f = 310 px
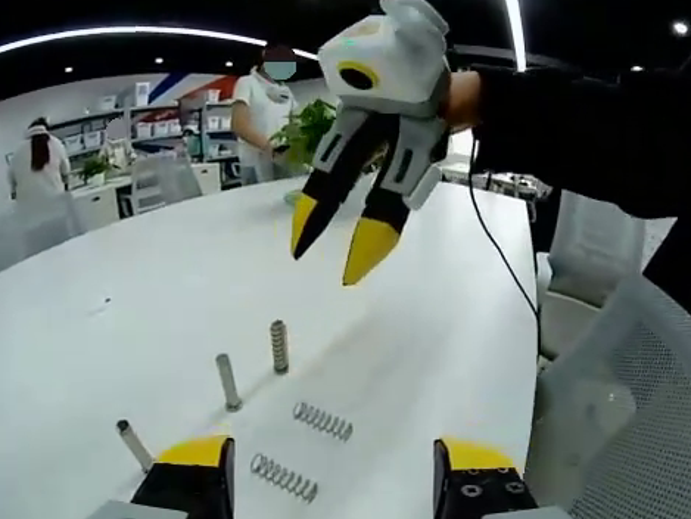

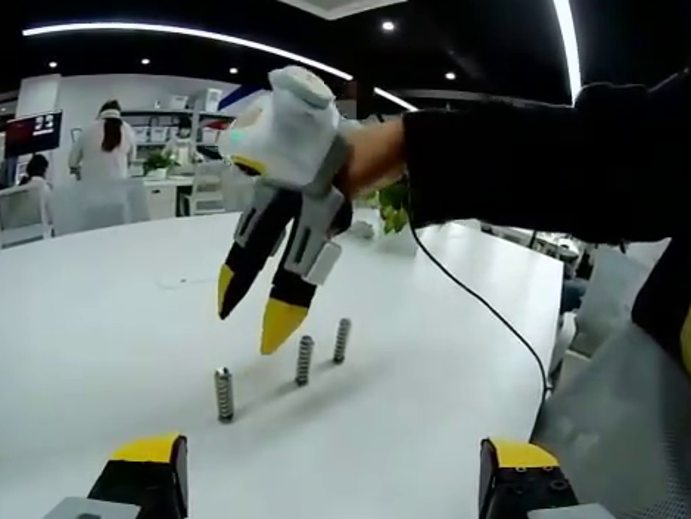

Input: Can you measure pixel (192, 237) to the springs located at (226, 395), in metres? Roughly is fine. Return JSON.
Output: {"estimate_m": 0.70}
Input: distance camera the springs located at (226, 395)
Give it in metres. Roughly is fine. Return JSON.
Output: {"estimate_m": 0.24}
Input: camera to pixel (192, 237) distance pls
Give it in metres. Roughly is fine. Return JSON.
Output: {"estimate_m": 0.83}
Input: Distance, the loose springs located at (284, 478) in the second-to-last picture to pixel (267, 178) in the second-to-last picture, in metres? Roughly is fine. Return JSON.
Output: {"estimate_m": 1.55}
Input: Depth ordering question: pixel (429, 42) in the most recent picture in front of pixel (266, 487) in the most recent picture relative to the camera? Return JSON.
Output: {"estimate": false}
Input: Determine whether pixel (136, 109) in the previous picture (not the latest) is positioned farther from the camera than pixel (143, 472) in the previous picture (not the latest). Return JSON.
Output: {"estimate": true}
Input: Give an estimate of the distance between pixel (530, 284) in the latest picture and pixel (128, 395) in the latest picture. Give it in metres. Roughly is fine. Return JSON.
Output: {"estimate_m": 1.07}
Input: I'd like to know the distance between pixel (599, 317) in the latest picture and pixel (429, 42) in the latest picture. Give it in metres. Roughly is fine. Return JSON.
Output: {"estimate_m": 3.83}
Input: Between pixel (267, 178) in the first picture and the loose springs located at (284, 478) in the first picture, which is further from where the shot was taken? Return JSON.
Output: {"estimate": "pixel (267, 178) in the first picture"}
